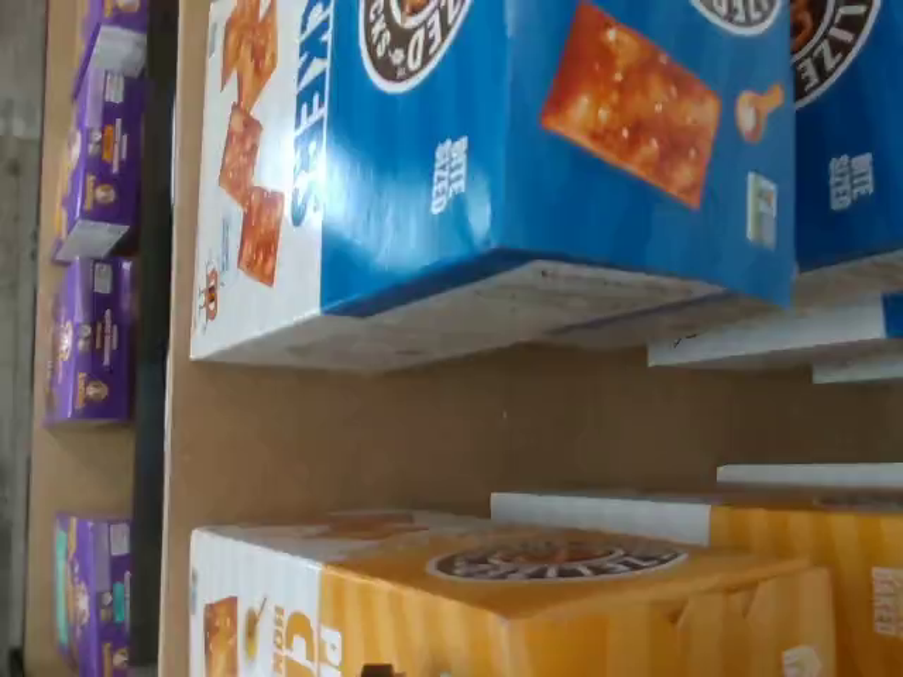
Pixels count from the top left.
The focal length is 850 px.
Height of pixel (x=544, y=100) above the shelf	22 centimetres
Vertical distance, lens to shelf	33 centimetres
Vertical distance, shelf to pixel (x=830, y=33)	19 centimetres
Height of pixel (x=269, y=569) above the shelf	9 centimetres
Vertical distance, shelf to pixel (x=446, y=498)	0 centimetres
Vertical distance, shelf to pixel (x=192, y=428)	0 centimetres
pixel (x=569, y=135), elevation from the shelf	22 centimetres
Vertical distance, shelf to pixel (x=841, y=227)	19 centimetres
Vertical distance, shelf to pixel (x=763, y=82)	22 centimetres
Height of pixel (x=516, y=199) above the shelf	21 centimetres
